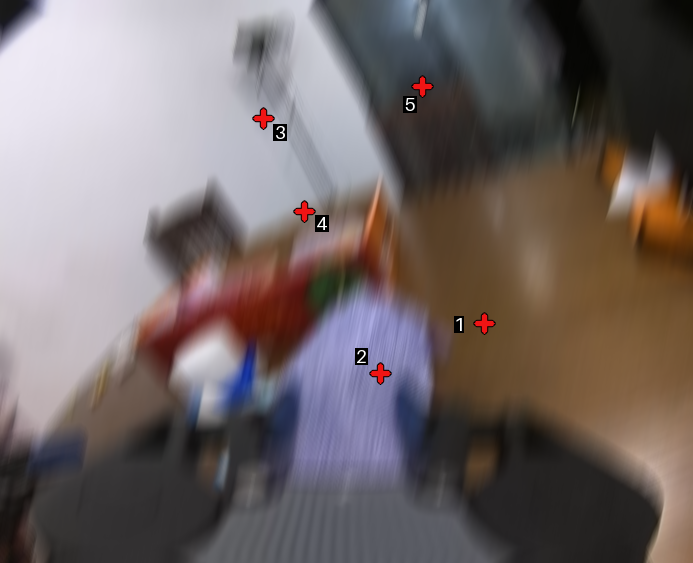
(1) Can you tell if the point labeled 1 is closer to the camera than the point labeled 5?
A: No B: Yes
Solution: B
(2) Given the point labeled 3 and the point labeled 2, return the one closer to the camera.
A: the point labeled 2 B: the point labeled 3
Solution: A
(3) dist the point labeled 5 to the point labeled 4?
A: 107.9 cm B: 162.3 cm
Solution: A
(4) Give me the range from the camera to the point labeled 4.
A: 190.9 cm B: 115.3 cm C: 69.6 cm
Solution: A
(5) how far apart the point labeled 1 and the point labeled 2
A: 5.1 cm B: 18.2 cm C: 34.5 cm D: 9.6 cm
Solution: D
